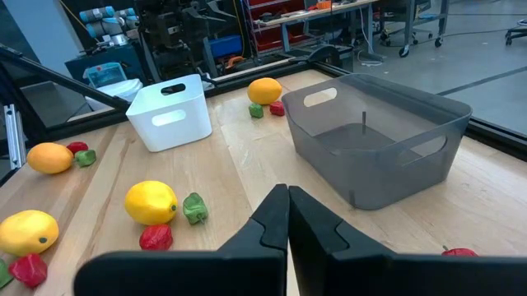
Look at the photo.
Lateral offset, tool tip to the yellow fruit at (151, 201)? -> Left: 13.9 cm.
How far away from the viewer does the yellow fruit at (151, 201) sit? -> Roughly 30.0 cm.
How close are the fingertips to the red pepper at (28, 268), distance-wise? -> Roughly 32.1 cm.
